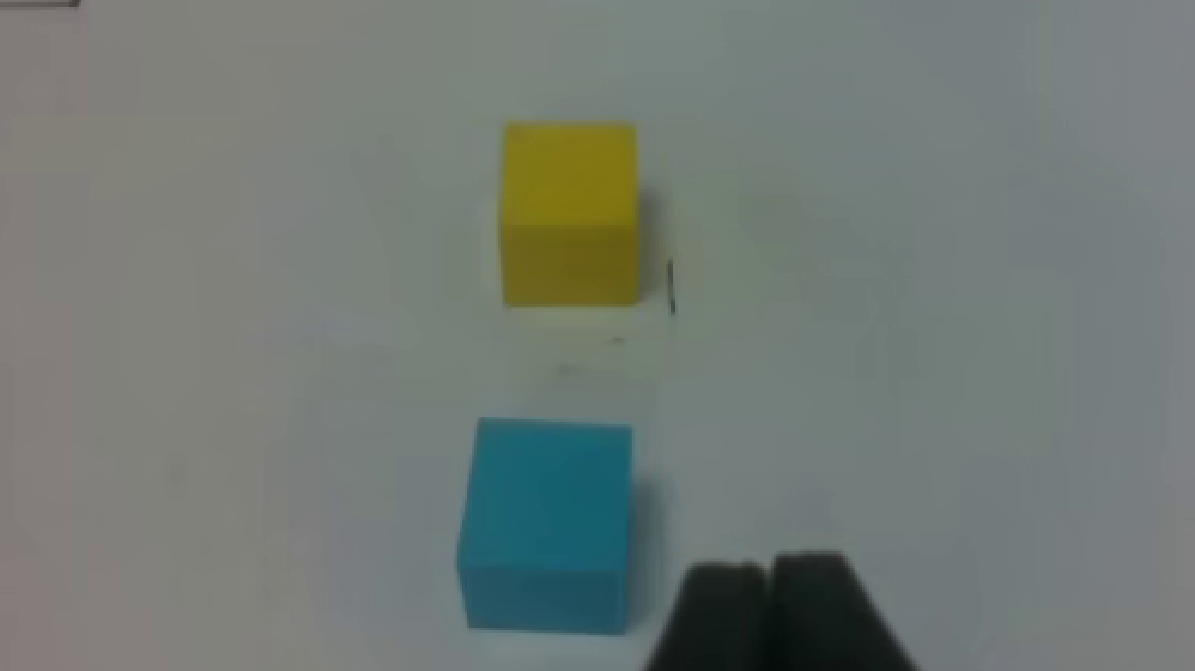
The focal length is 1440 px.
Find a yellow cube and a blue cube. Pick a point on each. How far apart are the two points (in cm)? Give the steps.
Yellow cube: at (566, 173), depth ≈ 41.9 cm
Blue cube: at (549, 485), depth ≈ 35.8 cm
Gap in the image plane ≈ 8.2 cm
Depth gap = 41.9 - 35.8 = 6.1 cm
Total distance = √(gap in the image plane² + depth gap²) = √(8.2² + 6.1²) = 10.2 cm
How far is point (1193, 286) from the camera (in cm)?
45.3
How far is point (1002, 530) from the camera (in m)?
0.397
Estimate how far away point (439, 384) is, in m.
0.419
